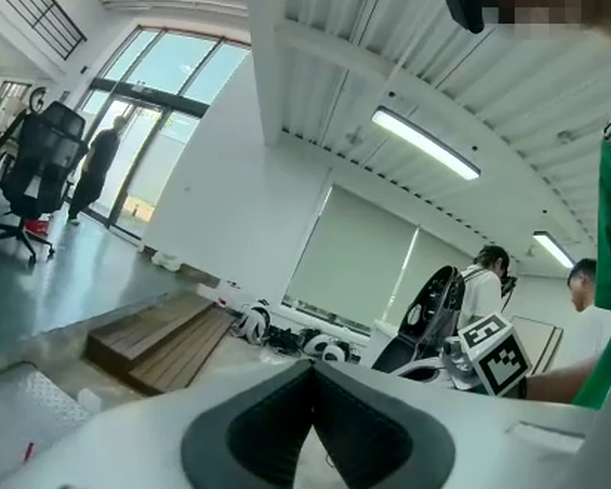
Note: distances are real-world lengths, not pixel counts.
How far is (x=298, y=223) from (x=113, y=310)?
2547 millimetres

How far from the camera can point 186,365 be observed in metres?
1.410

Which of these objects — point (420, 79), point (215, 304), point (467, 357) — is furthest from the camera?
point (215, 304)

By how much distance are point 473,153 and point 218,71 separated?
4477 millimetres

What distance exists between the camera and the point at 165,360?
4.368 feet

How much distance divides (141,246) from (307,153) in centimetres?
293.6

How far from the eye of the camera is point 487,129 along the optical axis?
155.5cm

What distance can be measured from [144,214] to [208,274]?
5.414 feet

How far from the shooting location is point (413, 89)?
152.0cm

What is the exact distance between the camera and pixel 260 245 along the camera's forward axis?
327.0 cm

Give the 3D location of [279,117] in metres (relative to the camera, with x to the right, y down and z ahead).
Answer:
(-0.349, -1.694, 2.807)

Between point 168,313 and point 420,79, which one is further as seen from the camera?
point 168,313

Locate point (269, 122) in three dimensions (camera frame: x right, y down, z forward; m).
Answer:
(-0.478, -1.607, 2.767)

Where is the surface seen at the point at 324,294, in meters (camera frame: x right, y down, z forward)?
(0.286, 0.772, 3.439)

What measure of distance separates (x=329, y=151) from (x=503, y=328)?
3.579 metres

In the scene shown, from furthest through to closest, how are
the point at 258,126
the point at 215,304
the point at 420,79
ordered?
the point at 258,126 > the point at 215,304 > the point at 420,79

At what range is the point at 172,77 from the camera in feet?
11.664

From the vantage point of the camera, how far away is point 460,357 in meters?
0.234

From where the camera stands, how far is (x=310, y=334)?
2.964 metres

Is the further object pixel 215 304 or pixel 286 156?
pixel 286 156

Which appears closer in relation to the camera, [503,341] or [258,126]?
[503,341]

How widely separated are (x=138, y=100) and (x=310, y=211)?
13.330 feet

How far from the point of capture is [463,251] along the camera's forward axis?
3.682 meters
